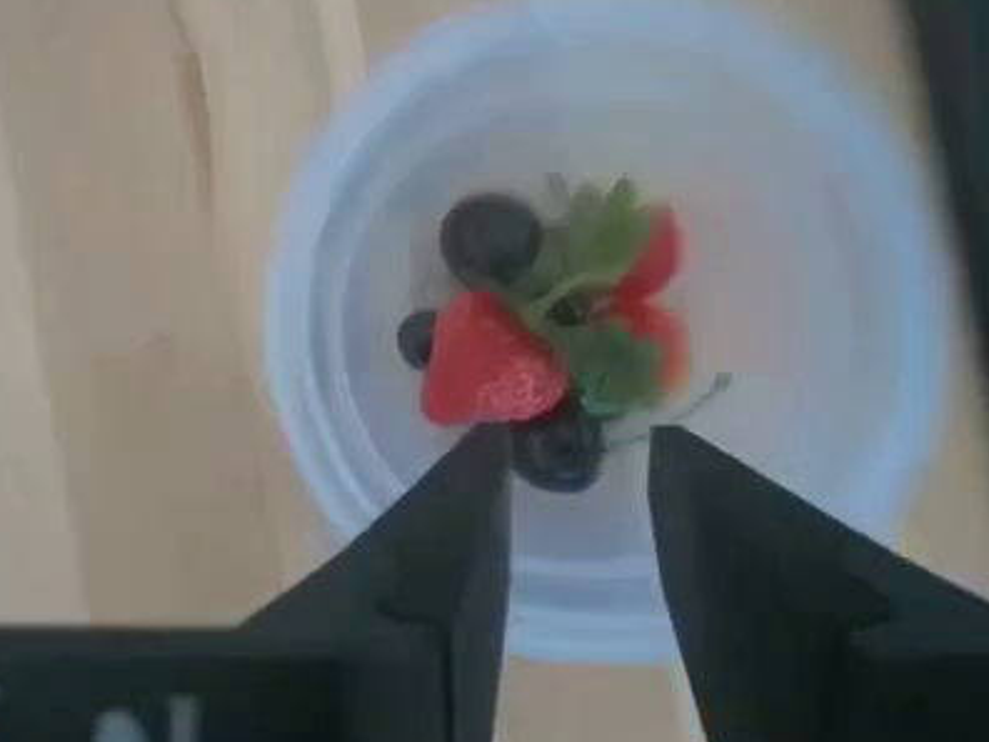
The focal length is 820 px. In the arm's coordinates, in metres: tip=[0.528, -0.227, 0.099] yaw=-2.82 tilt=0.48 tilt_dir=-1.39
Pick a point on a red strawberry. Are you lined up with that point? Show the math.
Red strawberry: pixel (498, 378)
Going straight down, the gripper lands at: (499, 453)
Gap right in the image ≈ -0.004 m
Gap up in the image ≈ 0.016 m
Image right, in the arm's axes = (cos(yaw), sin(yaw)) = (cos(-2.82), sin(-2.82)) = (-0.949, -0.316)
Image up, in the arm's axes = (-sin(yaw), cos(yaw)) = (0.316, -0.949)
Move = gap right × image right + gap up × image up = -0.004 × (-0.949, -0.316) + 0.016 × (0.316, -0.949) = (0.009, -0.014) m
New position = tip + move = (0.528, -0.227) + (0.009, -0.014) = (0.537, -0.241) m
Distance to move = √(0.009² + (-0.014)²) = 0.017 m
Lined up (within 0.02 m)? 0.017 < 0.02, so yes
